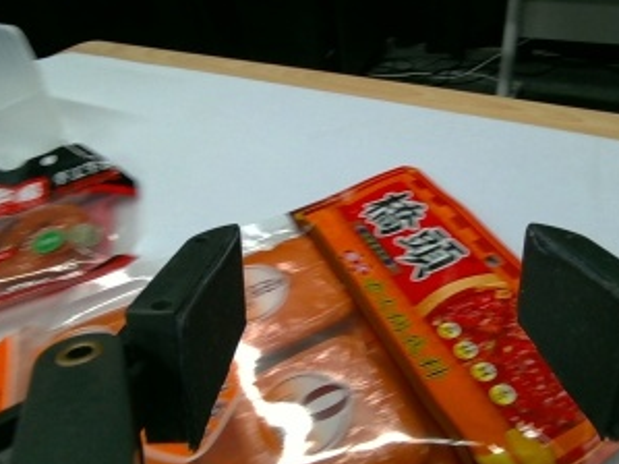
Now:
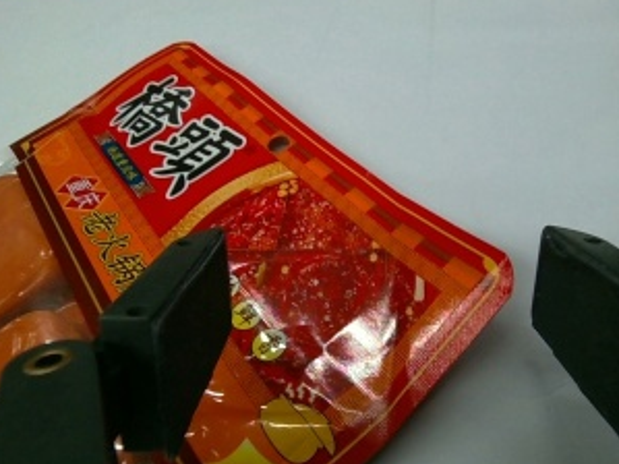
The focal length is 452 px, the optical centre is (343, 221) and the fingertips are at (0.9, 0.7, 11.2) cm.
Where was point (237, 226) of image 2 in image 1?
[468, 312]
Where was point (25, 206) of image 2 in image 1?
[320, 262]
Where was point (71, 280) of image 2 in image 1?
[368, 323]
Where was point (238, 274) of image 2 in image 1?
[471, 343]
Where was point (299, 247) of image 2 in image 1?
[515, 336]
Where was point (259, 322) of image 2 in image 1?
[494, 379]
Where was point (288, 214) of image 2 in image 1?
[505, 312]
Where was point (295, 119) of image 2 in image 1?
[502, 246]
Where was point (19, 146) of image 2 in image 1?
[294, 215]
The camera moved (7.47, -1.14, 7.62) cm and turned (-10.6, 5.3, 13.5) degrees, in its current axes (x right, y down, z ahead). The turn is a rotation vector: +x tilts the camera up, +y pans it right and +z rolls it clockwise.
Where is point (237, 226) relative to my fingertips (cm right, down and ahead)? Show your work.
In image 1: (468, 312)
Lens distortion: small
Corrected for the turn = (468, 312) rotated by (10.6, -5.3, -13.5) degrees = (430, 201)
Parallax in x = 430 − 237 = 193 px
Pixels from centre = 430 − 343 = 87 px
Depth = (focal length × move right − pixels from centre × move ahead) / parallax = (452 × 7.47 − 87 × 7.62) / 193 = (3376.44 − 662.94) / 193 = 2713.5 / 193 = 14.1 cm
Right of the camera = (x − centre x) × depth / focal length = (237 − 343) × 14.1 / 452 = -3.3 cm
Down from the camera = (y − centre y) × depth / focal length = (226 − 221) × 14.1 / 452 = 0.2 cm
Offset = (right, down, depth) − fingertips = (-3.3, 0.2, 14.1) − (0.9, 0.7, 11.2) = (-4.2, -0.5, 2.9) cm
Between the fingers? no
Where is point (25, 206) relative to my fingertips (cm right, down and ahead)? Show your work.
In image 1: (320, 262)
Lens distortion: small
Corrected for the turn = (320, 262) rotated by (10.6, -5.3, -13.5) degrees = (279, 188)
Parallax in x = 279 − 25 = 254 px
Pixels from centre = 279 − 343 = -64 px
Depth = (focal length × move right − pixels from centre × move ahead) / parallax = (452 × 7.47 − (-64) × 7.62) / 254 = (3376.44 − (-487.68)) / 254 = 3864.12 / 254 = 15.2 cm
Right of the camera = (x − centre x) × depth / focal length = (25 − 343) × 15.2 / 452 = -10.7 cm
Down from the camera = (y − centre y) × depth / focal length = (206 − 221) × 15.2 / 452 = -0.5 cm
Offset = (right, down, depth) − fingertips = (-10.7, -0.5, 15.2) − (0.9, 0.7, 11.2) = (-11.6, -1.2, 4.0) cm
Between the fingers? no
